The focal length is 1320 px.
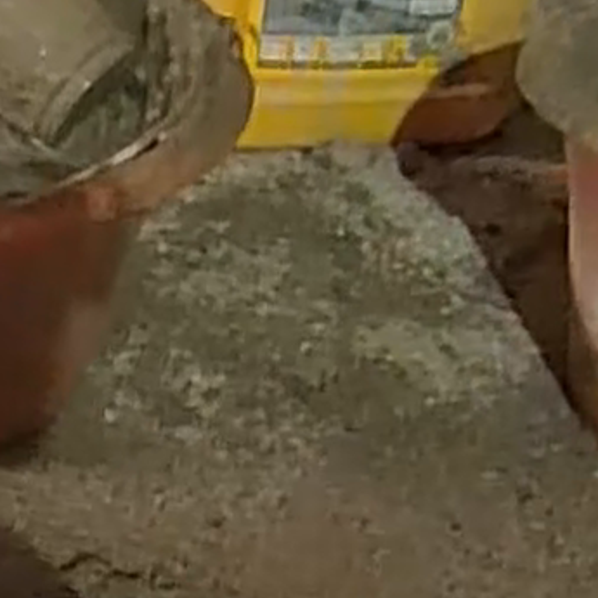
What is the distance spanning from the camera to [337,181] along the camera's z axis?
72.4 cm

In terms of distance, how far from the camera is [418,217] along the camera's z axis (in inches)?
28.47

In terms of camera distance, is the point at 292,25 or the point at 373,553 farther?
the point at 292,25

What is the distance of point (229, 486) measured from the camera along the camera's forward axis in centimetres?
56.6

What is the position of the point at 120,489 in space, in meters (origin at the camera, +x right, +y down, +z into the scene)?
(-0.076, 0.081, 0.557)

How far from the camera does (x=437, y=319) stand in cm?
65.9

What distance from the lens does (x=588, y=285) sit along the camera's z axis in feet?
1.826

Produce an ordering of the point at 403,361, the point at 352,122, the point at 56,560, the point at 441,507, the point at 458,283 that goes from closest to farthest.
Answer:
1. the point at 56,560
2. the point at 441,507
3. the point at 403,361
4. the point at 458,283
5. the point at 352,122

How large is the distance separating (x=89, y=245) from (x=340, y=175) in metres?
0.277

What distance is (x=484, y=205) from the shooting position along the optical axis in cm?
74.3

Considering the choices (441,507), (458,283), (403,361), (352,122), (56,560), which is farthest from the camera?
(352,122)

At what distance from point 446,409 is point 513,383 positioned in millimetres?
43

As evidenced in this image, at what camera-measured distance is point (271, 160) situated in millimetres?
749

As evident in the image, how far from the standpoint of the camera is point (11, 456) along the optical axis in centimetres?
55.8

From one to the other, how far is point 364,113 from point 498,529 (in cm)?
28.9

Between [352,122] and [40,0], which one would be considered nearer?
[40,0]

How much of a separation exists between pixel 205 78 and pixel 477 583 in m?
0.227

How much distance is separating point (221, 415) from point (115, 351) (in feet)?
0.212

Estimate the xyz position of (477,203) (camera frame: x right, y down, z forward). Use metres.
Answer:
(0.098, -0.053, 0.744)

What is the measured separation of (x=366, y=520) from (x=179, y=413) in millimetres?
97

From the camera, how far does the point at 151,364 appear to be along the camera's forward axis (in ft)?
2.000

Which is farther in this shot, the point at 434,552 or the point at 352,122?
the point at 352,122

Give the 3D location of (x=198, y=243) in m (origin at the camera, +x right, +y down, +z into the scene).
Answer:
(-0.051, -0.028, 0.669)
